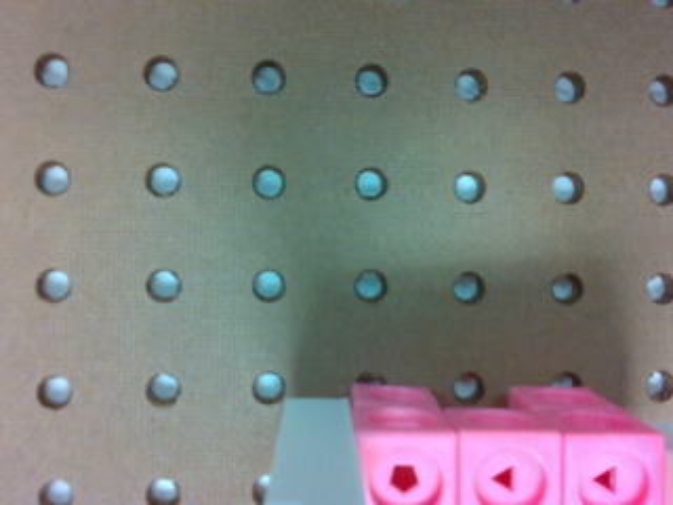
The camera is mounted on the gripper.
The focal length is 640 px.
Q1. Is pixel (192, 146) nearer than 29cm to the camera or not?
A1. Yes

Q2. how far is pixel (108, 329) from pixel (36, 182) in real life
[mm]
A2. Roughly 39mm

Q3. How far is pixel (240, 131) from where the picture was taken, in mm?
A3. Roughly 158mm

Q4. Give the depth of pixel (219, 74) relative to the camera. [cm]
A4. Roughly 15.7cm

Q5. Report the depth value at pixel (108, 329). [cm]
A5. Roughly 15.6cm

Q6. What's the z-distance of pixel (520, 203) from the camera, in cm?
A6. Roughly 16.4cm

